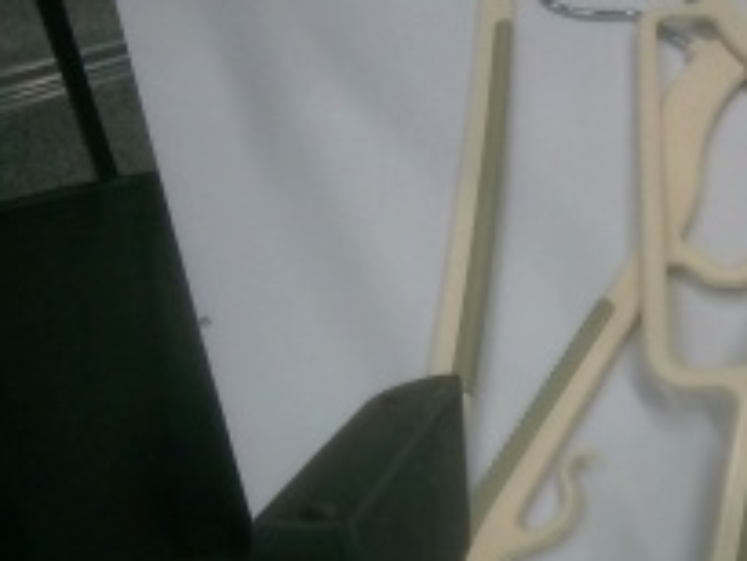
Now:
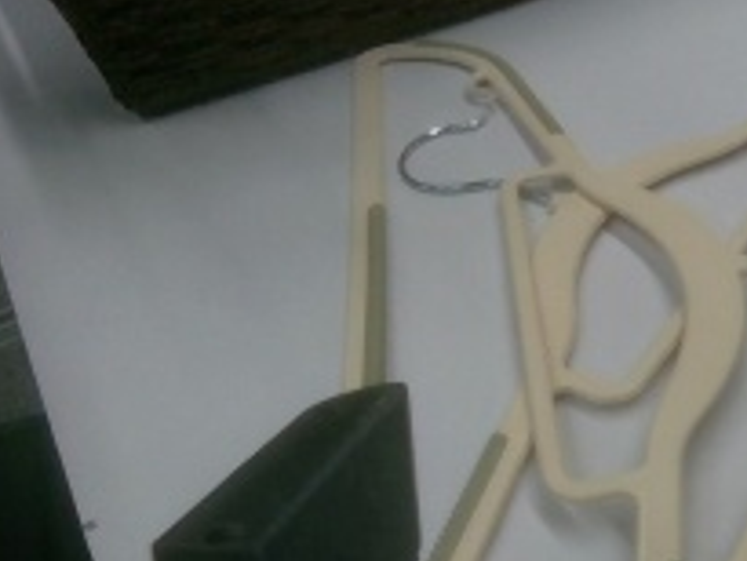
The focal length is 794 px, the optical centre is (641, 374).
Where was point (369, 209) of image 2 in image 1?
[496, 24]
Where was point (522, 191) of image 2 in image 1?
[661, 29]
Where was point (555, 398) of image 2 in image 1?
[668, 272]
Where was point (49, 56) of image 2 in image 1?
out of view
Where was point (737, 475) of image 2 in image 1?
out of view
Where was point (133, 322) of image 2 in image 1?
[248, 113]
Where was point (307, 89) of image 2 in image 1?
out of view
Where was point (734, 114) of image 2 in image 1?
out of view
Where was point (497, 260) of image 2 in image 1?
[625, 105]
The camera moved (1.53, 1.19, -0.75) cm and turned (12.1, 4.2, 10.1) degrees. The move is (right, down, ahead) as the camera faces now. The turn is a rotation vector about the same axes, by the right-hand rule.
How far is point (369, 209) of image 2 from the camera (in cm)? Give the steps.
Match in image 1: (496, 24)
Lens distortion: small
With the camera's turn undone = (496, 24) rotated by (-12.1, -4.2, -10.1) degrees = (404, 238)
Shift in x = 404 - 369 = 35 px
Pixels from centre = 404 - 641 = -237 px
Depth = (focal length * move right - pixels from centre * move ahead) / shift = (794 * 1.53 - (-237) * (-0.75)) / 35 = (1214.82 - 177.75) / 35 = 1037.07 / 35 = 29.6 cm
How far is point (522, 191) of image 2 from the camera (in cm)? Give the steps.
Match in image 1: (661, 29)
Lens distortion: small
With the camera's turn undone = (661, 29) rotated by (-12.1, -4.2, -10.1) degrees = (560, 219)
Shift in x = 560 - 522 = 38 px
Pixels from centre = 560 - 641 = -81 px
Depth = (focal length * move right - pixels from centre * move ahead) / shift = (794 * 1.53 - (-81) * (-0.75)) / 38 = (1214.82 - 60.75) / 38 = 1154.07 / 38 = 30.4 cm
